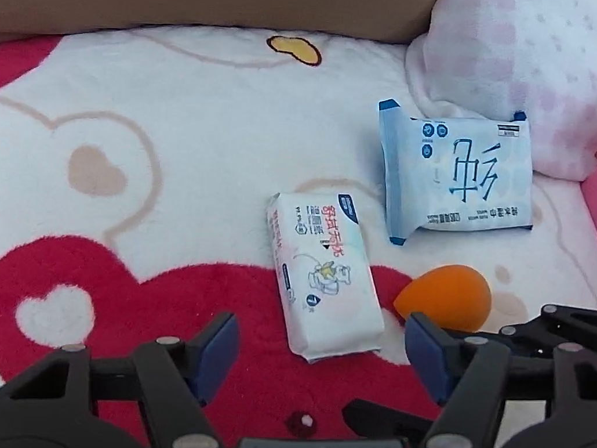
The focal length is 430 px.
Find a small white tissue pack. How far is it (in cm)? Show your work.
Location: (322, 282)
Edges: (310, 193), (340, 355)
Size in the image = sqrt((340 - 310)^2 + (355 - 193)^2) = 165 px
Actual size ≈ 8.0 cm
Depth = focal length * actual size / size in the image = 430 * 8.0 / 165 = 20.8 cm
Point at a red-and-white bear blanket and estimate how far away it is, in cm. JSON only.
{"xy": [84, 185], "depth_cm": 19.7}
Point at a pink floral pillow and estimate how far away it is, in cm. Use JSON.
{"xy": [594, 7], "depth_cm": 27.0}
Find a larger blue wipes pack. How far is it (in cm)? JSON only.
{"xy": [457, 172], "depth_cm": 25.2}
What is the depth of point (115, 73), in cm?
23.3
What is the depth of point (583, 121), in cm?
29.7
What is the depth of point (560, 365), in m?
0.08
